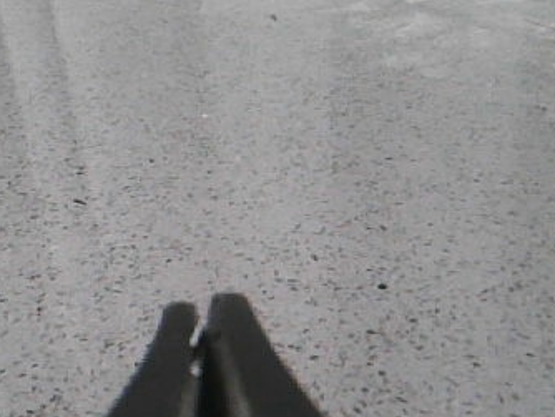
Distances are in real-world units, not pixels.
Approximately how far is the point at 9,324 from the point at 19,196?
8.4 cm

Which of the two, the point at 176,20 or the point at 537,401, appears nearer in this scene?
the point at 537,401

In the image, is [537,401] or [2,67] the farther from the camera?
[2,67]

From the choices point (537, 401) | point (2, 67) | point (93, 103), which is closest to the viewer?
point (537, 401)

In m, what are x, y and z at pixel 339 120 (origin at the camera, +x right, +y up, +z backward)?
(0.030, 0.043, -0.397)

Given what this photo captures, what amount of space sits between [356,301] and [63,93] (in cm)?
22.5

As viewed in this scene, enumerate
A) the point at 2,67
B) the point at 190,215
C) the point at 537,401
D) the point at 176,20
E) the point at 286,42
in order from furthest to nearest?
the point at 176,20, the point at 286,42, the point at 2,67, the point at 190,215, the point at 537,401

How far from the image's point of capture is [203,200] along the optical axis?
32.8cm

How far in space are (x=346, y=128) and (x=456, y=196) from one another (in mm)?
75

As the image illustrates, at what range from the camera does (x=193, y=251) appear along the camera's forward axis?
29.6 centimetres

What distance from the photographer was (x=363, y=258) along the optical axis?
295 millimetres

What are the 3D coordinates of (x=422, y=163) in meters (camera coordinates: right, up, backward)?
(0.062, 0.020, -0.358)

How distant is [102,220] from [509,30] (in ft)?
1.031

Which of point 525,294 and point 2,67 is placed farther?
point 2,67

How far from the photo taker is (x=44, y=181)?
0.340m

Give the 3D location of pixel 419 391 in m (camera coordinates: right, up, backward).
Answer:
(0.039, -0.050, -0.238)

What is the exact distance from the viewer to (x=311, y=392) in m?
0.236

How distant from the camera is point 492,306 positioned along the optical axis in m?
0.273

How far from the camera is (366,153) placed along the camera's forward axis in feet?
1.204

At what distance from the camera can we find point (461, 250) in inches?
11.82

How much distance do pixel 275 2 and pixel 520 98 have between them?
0.216 metres

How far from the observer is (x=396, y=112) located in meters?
0.406

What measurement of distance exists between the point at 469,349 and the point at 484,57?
0.860 ft
